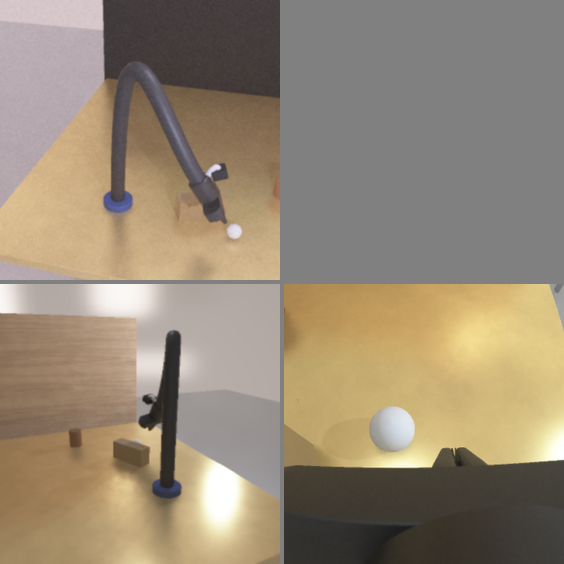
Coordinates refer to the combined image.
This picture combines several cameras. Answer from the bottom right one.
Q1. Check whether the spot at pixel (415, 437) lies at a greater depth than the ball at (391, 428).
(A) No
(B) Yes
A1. (B)

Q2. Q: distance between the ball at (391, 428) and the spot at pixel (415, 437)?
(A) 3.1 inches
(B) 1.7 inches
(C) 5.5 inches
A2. (B)

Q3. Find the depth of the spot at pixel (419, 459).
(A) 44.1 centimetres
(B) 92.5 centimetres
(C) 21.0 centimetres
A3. (C)

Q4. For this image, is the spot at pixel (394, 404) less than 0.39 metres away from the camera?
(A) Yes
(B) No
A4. (A)

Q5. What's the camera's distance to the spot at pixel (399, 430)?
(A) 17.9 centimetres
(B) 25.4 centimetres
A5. (A)

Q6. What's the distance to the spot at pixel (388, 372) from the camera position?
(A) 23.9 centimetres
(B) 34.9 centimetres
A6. (A)

